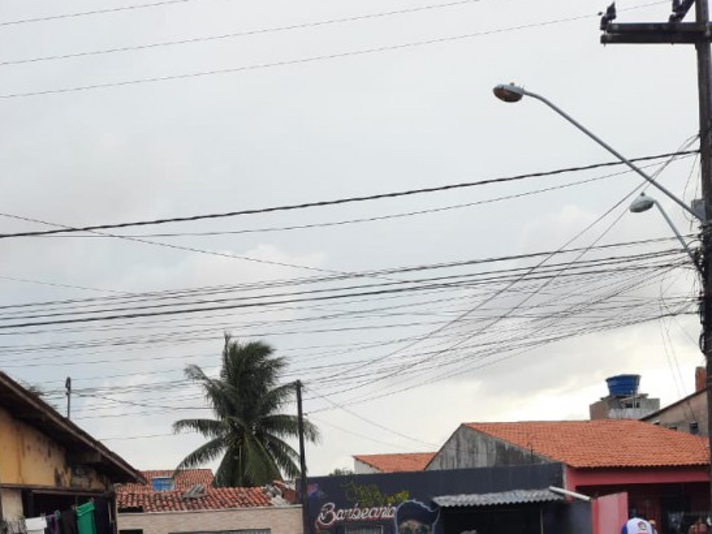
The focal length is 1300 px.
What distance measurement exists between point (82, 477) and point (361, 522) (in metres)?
18.8

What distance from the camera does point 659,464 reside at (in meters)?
34.8

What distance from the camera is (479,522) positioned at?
36.2 meters

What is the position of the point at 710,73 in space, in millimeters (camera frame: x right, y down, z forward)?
(4597, -2509, 16853)

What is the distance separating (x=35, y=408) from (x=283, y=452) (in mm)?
29590

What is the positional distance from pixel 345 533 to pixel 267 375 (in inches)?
378

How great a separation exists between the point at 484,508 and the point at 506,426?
6.40 metres

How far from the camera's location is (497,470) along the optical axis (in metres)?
36.4

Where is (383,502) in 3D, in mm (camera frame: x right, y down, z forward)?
(771, 6625, 36746)

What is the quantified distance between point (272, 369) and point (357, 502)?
959cm

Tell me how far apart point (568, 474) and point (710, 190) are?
20.2 metres

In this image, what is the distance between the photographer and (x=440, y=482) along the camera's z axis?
120 ft

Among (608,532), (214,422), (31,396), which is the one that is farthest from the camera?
(214,422)

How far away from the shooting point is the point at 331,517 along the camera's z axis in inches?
1484

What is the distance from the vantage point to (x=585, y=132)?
1533 cm

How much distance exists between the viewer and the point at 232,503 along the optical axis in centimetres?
3945

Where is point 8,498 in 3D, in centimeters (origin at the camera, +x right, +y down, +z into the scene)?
(-423, 281, 1589)

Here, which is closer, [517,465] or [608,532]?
[608,532]

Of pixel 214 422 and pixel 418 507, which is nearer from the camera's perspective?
pixel 418 507

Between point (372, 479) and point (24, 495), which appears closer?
point (24, 495)

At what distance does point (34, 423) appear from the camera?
17097mm

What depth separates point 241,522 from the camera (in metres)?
38.6

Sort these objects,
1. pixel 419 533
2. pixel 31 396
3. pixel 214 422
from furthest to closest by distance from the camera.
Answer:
1. pixel 214 422
2. pixel 419 533
3. pixel 31 396
